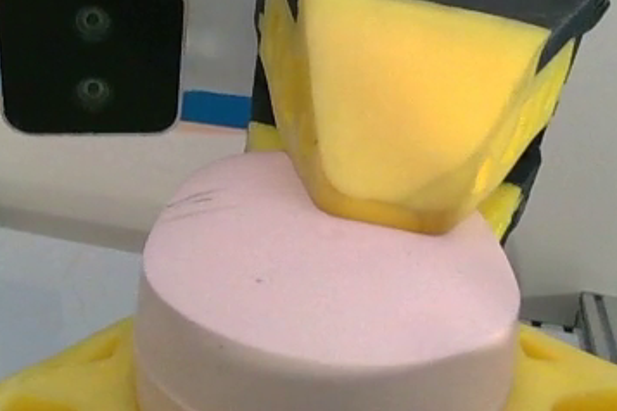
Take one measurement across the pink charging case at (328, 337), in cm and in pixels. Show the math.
Physical span ≈ 3.6 cm
Edges: (133, 337), (514, 337)
Apparent span = 514 - 133 = 381 px
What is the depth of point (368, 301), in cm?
6.2
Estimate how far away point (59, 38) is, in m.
0.149
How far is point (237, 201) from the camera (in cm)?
7.8
